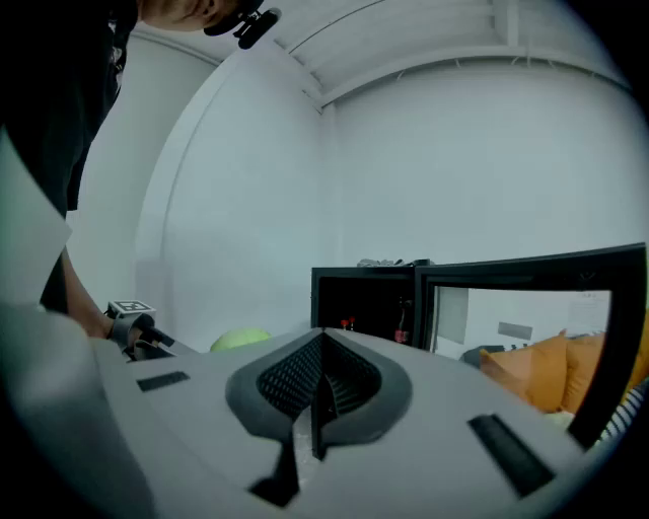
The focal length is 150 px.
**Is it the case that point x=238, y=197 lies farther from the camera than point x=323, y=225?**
no

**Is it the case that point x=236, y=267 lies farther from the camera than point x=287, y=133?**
no

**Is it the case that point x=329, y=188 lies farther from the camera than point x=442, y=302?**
yes

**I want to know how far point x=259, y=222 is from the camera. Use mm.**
741 mm

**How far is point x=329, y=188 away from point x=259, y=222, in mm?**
665 mm

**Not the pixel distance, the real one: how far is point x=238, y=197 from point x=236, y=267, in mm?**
342 mm

